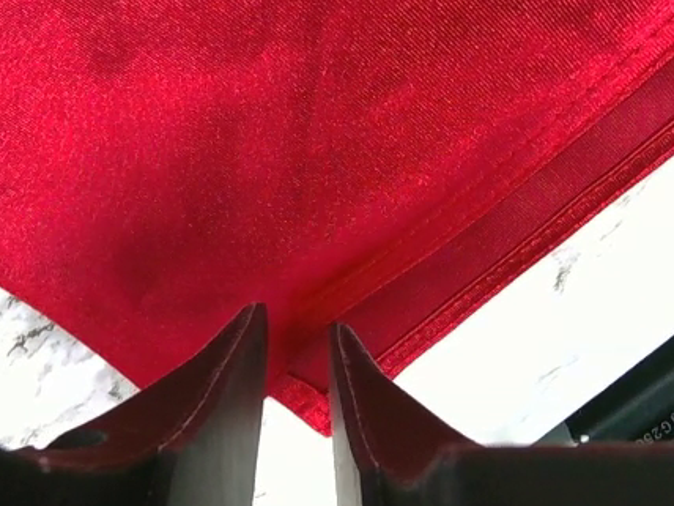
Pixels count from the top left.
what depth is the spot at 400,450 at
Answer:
2.9 in.
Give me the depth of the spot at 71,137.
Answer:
5.4 in.
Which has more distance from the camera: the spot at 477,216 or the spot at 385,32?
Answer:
The spot at 477,216.
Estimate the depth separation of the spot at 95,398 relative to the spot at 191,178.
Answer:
1.2 in.
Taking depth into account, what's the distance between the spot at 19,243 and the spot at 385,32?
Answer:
4.0 in.
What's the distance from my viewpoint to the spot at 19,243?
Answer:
5.9 in.
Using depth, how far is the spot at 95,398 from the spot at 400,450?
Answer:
5.1 in.
